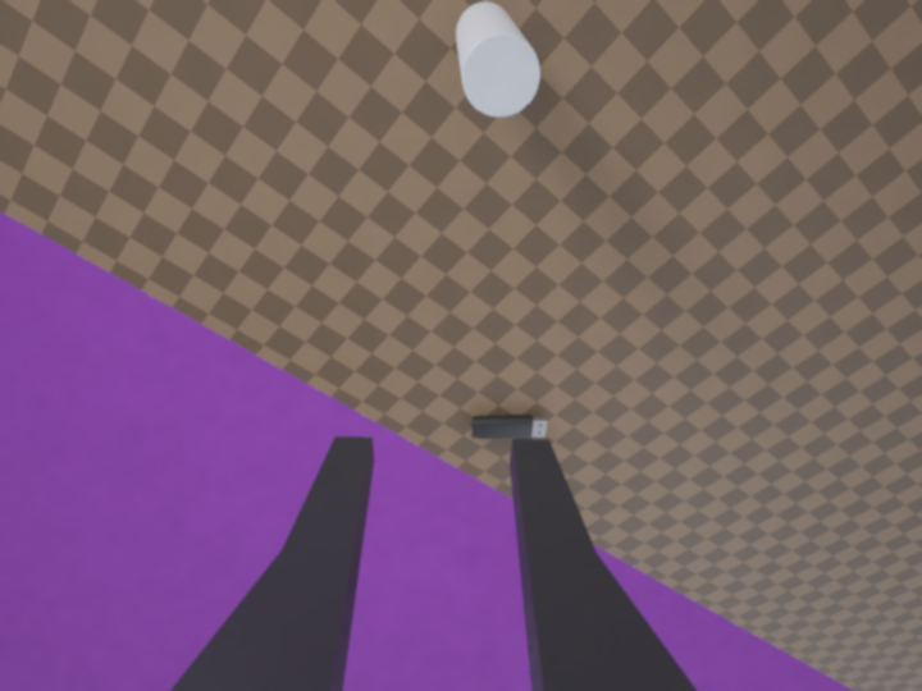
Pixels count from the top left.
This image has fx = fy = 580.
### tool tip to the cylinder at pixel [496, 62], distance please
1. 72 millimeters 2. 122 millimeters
2

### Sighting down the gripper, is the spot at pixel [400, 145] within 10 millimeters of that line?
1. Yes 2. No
2

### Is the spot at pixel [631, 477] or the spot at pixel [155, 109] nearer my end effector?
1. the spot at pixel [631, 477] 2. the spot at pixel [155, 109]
2

